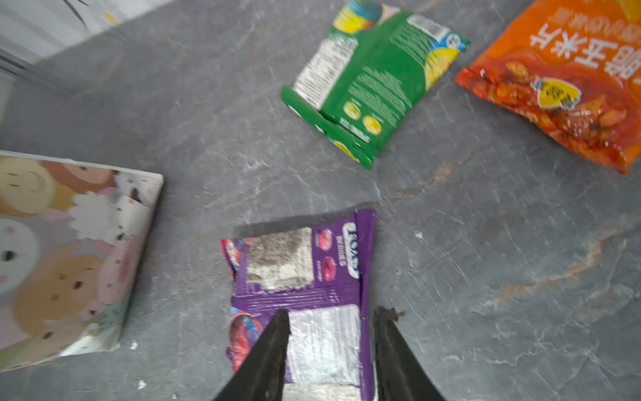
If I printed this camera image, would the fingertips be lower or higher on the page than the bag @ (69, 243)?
lower

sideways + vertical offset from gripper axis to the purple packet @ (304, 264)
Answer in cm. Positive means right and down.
-1.9, 5.2

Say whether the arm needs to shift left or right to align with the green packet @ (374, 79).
right

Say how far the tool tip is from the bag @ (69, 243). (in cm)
25.6

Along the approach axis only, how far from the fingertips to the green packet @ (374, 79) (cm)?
16.6

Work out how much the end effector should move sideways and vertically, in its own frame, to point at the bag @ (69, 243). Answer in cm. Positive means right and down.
-23.1, 4.2

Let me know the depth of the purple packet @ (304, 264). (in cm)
19.5

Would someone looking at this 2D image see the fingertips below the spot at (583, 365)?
no

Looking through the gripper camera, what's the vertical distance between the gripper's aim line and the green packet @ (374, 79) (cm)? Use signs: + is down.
-8.1

